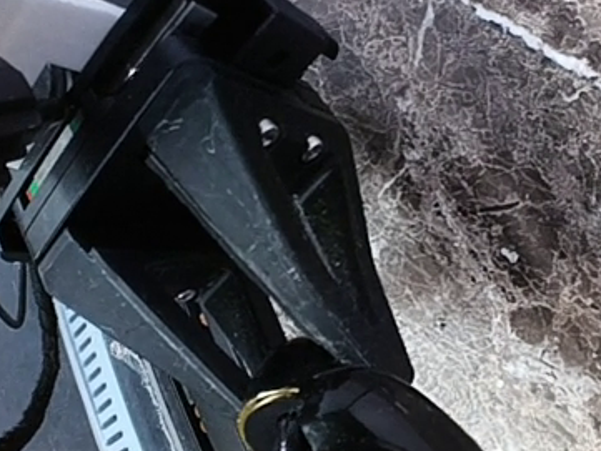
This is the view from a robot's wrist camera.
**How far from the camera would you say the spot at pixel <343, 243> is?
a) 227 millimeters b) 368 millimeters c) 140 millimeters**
c) 140 millimeters

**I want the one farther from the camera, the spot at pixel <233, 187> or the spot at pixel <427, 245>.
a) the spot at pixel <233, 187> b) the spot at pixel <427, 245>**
b) the spot at pixel <427, 245>

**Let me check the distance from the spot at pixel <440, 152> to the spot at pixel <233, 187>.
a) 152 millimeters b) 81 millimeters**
a) 152 millimeters

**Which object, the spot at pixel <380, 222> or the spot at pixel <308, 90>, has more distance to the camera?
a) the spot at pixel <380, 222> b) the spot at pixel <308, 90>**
a) the spot at pixel <380, 222>

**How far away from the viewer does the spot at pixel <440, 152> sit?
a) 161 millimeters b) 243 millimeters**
b) 243 millimeters

